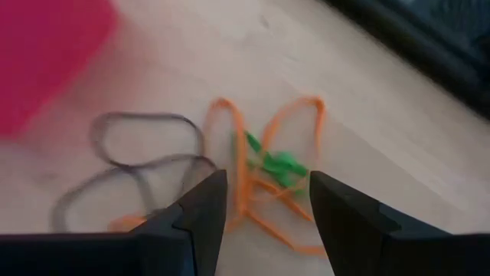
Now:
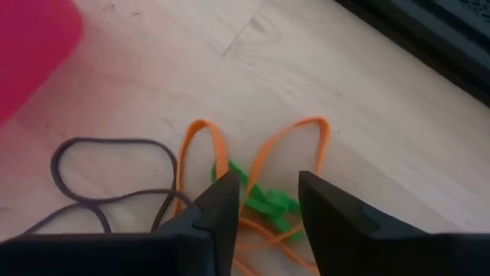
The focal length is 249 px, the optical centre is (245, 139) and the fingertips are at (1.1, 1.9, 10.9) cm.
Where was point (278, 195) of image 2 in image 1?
[284, 156]
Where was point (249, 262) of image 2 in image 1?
[260, 213]
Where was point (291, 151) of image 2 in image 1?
[294, 124]
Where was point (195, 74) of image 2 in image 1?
[214, 61]
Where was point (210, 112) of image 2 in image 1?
[227, 92]
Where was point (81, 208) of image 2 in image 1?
[119, 172]
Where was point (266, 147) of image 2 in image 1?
[275, 121]
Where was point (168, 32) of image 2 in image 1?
[190, 26]
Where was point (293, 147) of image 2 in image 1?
[296, 121]
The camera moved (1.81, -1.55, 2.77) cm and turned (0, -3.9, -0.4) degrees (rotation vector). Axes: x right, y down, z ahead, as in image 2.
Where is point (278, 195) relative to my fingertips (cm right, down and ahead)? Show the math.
In image 1: (284, 156)
Lens distortion: small
Without the rotation = (284, 156) rotated by (0, 3.9, 0.4) degrees = (301, 157)
Disparity in y = 157 - 195 = -38 px
Pixels from centre = 157 - 139 = 18 px
Depth = (focal length * move down - pixels from centre * move ahead) / disparity = (249 * (-1.55) - 18 * 2.77) / (-38) = (-385.95 - 49.86) / (-38) = -435.81 / (-38) = 11.5 cm
Right of the camera = (x - centre x) * depth / focal length = (278 - 245) * 11.5 / 249 = 1.5 cm
Down from the camera = (y - centre y) * depth / focal length = (195 - 139) * 11.5 / 249 = 2.6 cm
Offset = (right, down, depth) - fingertips = (1.5, 2.6, 11.5) - (1.1, 1.9, 10.9) = (0.4, 0.7, 0.6) cm
Between the fingers? yes
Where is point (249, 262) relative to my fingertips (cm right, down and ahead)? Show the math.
In image 1: (260, 213)
Lens distortion: small
Without the rotation = (260, 213) rotated by (0, 3.9, 0.4) degrees = (277, 214)
Disparity in y = 214 - 262 = -48 px
Pixels from centre = 214 - 139 = 75 px
Depth = (focal length * move down - pixels from centre * move ahead) / disparity = (249 * (-1.55) - 75 * 2.77) / (-48) = (-385.95 - 207.75) / (-48) = -593.7 / (-48) = 12.4 cm
Right of the camera = (x - centre x) * depth / focal length = (249 - 245) * 12.4 / 249 = 0.2 cm
Down from the camera = (y - centre y) * depth / focal length = (262 - 139) * 12.4 / 249 = 6.1 cm
Offset = (right, down, depth) - fingertips = (0.2, 6.1, 12.4) - (1.1, 1.9, 10.9) = (-0.9, 4.2, 1.5) cm
Between the fingers? no
